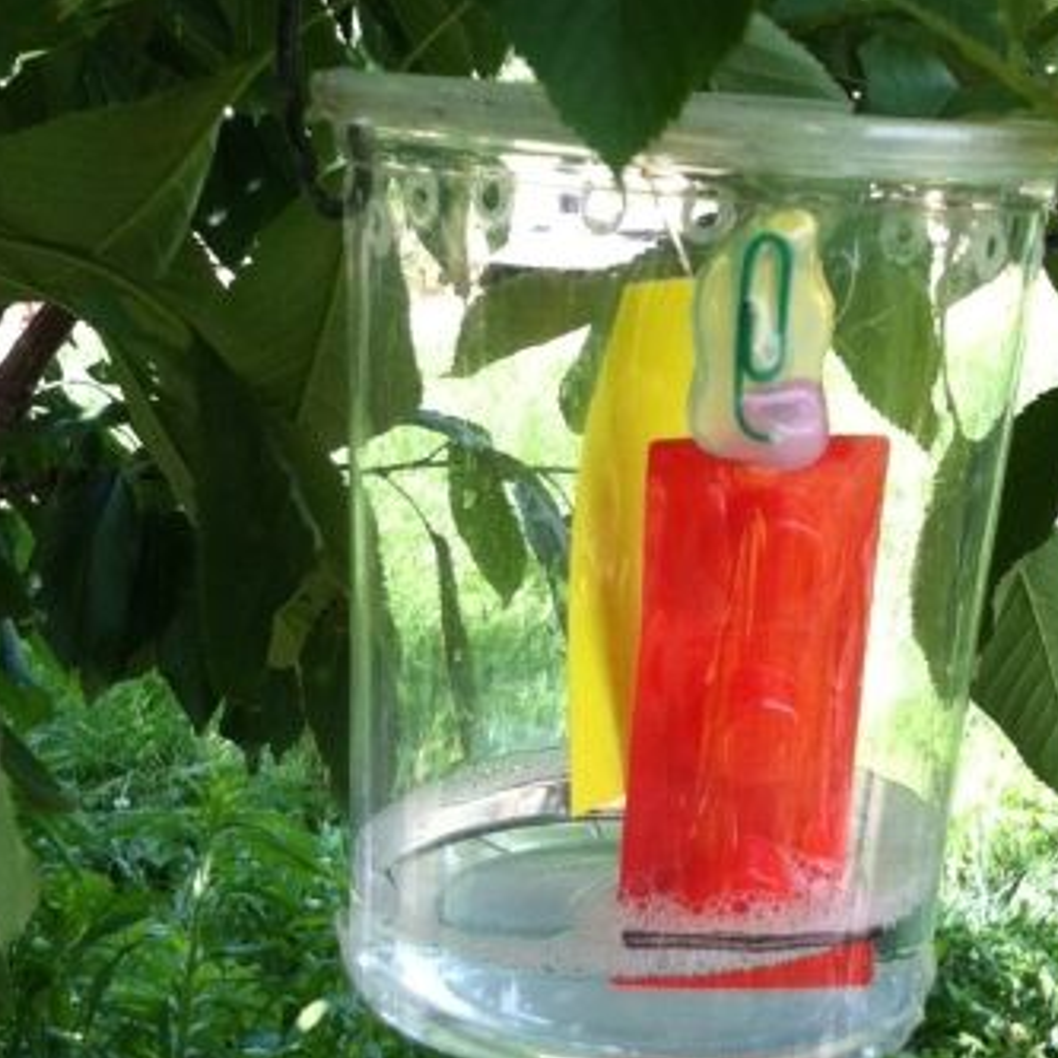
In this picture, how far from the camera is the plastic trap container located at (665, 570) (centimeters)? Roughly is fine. ~55 cm.
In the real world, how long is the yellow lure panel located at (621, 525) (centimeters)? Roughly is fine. ~8 cm.
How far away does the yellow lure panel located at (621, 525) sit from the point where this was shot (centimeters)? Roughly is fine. ~56 cm.
